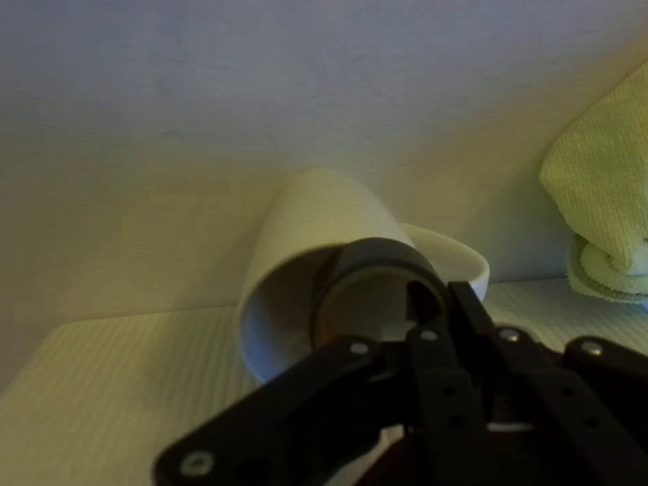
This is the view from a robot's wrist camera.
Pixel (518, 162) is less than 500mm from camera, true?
Yes.
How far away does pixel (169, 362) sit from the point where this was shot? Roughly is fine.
273mm.
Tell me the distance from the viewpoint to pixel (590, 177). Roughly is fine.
247mm.
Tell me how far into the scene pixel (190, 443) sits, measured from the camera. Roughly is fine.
90mm.
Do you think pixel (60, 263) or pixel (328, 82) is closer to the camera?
Pixel (328, 82).
